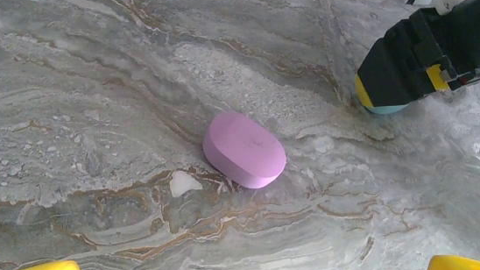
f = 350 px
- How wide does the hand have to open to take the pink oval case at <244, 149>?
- 5.7 cm
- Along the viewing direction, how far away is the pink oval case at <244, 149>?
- 23.1 cm
